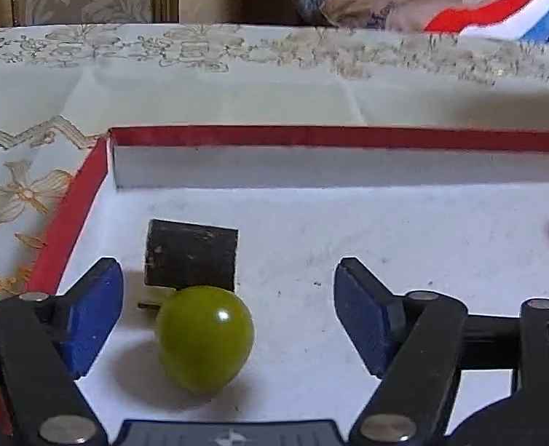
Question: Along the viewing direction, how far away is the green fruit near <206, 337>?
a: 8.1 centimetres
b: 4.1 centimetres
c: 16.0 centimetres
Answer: c

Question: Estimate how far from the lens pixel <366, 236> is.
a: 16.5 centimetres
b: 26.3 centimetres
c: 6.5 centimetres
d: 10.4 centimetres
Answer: b

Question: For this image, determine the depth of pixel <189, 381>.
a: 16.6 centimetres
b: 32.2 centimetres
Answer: a

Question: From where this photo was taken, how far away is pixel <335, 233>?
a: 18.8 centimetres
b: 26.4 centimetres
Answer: b

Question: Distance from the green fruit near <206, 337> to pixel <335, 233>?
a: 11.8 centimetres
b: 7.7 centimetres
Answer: a

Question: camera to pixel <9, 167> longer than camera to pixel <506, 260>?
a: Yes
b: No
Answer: a

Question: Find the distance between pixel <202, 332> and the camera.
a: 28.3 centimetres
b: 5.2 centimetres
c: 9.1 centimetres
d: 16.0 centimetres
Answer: d

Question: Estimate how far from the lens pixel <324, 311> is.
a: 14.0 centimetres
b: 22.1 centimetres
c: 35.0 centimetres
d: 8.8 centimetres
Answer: b

